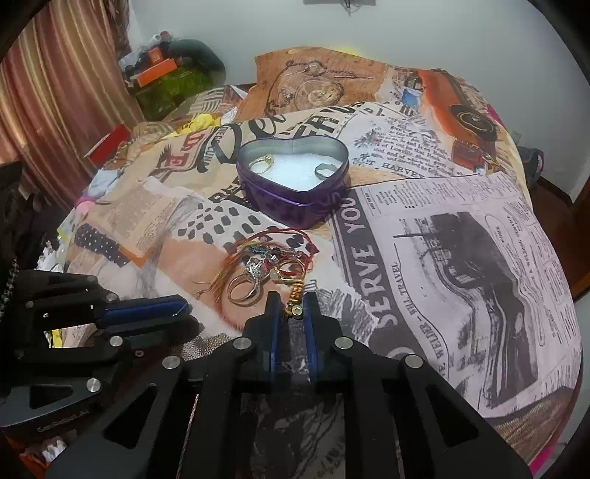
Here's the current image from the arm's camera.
1. how far away is pixel (247, 74) from pixel (323, 283)
In cm, please. Format: JSON
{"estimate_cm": 173.8}
2. How far away does pixel (247, 74) sit from the point where this was shot in cm? Format: JSON
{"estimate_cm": 130.5}
3. Say the depth of pixel (105, 311). In cm, please. Format: JSON
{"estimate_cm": 9.2}
4. does the camera sit more than 10 cm from pixel (224, 225)
Format: JSON
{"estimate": true}
5. Taking pixel (330, 280) as the reference, how far behind it is pixel (231, 226) in depth in cm? Format: JSON
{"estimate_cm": 3.8}
